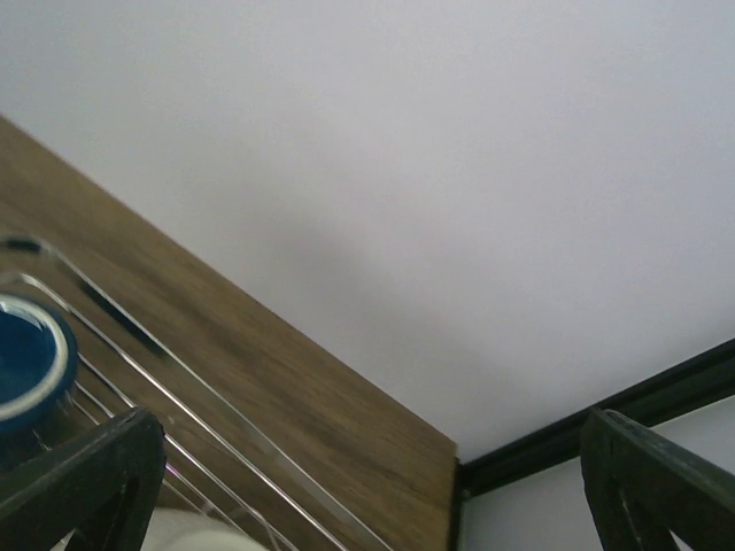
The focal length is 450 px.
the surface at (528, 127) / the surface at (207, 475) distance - 0.373m
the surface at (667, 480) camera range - 0.067m
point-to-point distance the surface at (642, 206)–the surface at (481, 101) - 0.148m
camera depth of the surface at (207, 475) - 0.364m
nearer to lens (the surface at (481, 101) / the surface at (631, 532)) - The surface at (631, 532)
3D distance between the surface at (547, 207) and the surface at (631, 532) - 0.318m
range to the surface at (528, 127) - 0.331m
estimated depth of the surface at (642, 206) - 0.342m
